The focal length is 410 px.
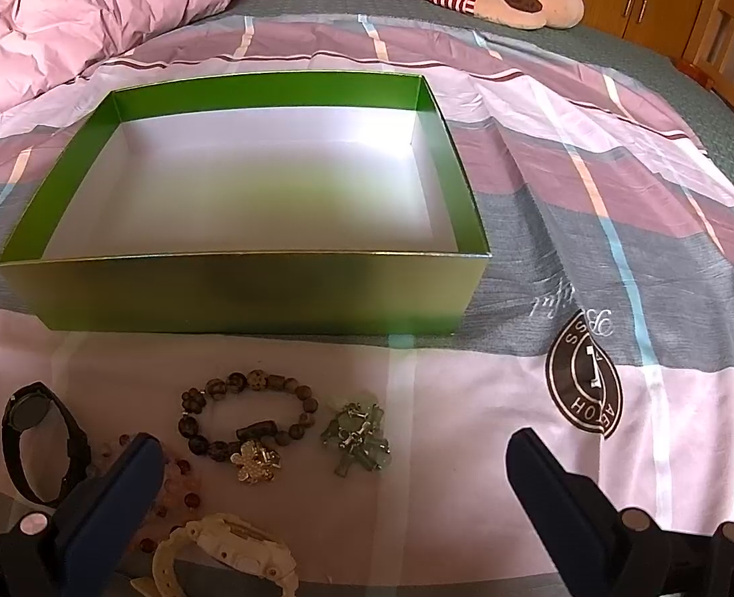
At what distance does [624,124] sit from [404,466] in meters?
0.58

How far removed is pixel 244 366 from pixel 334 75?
0.780 feet

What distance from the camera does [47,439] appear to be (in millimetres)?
179

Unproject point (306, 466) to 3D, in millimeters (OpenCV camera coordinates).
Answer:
(-30, 84, 194)

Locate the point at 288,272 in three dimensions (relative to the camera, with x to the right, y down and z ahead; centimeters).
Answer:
(-3.7, -1.2, 19.0)

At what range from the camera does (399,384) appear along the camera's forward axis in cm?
22.5

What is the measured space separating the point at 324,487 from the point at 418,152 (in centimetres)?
27.1

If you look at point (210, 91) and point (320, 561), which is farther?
point (210, 91)

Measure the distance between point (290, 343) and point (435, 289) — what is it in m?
0.09

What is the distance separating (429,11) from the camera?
0.71 metres

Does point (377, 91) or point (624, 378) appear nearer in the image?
point (624, 378)

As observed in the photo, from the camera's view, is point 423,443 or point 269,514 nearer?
point 269,514

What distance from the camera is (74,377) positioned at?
20.4 centimetres

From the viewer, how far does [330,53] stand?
0.49m

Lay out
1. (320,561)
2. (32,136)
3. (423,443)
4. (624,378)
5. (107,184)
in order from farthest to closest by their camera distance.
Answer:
1. (32,136)
2. (107,184)
3. (624,378)
4. (423,443)
5. (320,561)

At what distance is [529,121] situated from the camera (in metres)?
0.43

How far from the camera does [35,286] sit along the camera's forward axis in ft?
0.59

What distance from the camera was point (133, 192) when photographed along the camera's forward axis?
302 mm

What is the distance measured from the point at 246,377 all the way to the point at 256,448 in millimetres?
43

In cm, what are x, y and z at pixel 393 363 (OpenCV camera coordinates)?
(1.5, 3.7, 23.2)

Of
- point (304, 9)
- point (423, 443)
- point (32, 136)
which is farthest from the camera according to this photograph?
point (304, 9)

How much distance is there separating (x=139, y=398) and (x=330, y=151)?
9.96 inches

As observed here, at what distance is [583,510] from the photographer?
0.07 m
